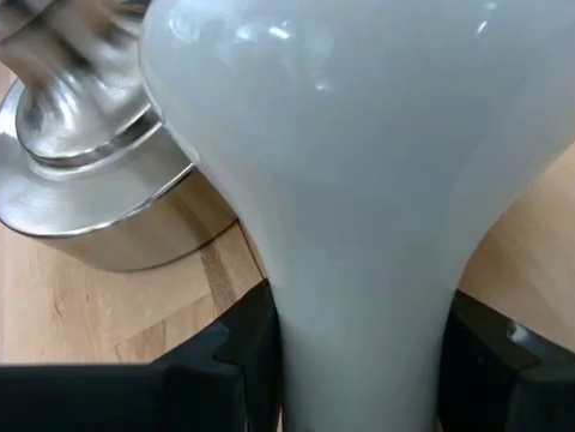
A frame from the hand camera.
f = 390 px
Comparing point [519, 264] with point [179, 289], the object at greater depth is point [179, 289].
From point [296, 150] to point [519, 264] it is 3 in.
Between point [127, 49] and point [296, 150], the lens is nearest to point [296, 150].
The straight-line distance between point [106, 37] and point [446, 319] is 5 in.
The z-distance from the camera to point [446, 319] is 3 in.
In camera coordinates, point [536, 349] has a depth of 2 in.
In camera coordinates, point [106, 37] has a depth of 5 in.
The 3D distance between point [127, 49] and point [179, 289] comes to 3 in.
